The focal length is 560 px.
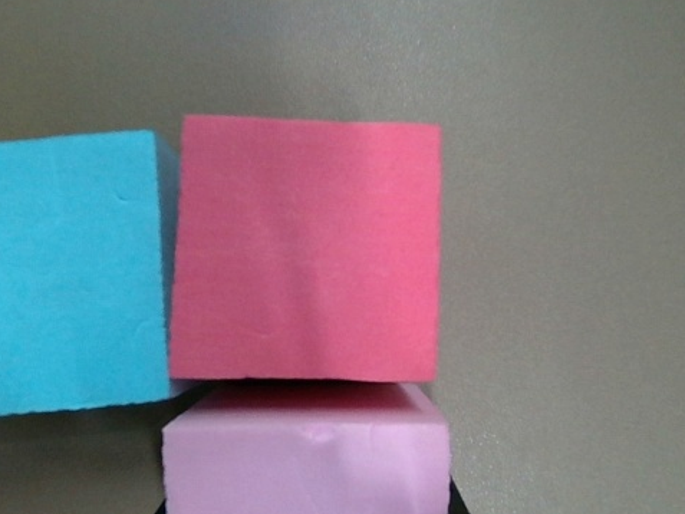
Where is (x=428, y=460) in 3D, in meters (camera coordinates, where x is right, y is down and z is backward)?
(0.018, 0.042, -0.113)

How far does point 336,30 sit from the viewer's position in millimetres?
196

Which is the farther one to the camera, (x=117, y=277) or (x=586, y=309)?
(x=586, y=309)

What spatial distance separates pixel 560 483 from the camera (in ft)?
0.585

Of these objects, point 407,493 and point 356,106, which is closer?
point 407,493

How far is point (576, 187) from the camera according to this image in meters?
0.192

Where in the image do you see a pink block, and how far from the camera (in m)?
(306,500), 0.110 m

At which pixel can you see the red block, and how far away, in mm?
(306, 247), 123 mm

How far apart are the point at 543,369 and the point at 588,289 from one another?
0.105ft

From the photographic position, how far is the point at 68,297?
11.9 centimetres

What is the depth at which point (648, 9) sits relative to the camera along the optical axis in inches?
8.00

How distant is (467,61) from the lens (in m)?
0.197

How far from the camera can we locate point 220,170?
0.407ft

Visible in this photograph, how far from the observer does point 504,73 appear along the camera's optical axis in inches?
7.75

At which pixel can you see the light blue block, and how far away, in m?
(30, 276), 0.120 m

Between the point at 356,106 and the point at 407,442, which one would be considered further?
the point at 356,106

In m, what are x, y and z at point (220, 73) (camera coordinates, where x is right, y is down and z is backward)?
(-0.041, -0.062, -0.191)

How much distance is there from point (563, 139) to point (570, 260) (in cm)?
4.3

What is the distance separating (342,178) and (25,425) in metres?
0.129

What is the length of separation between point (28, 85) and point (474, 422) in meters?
0.185
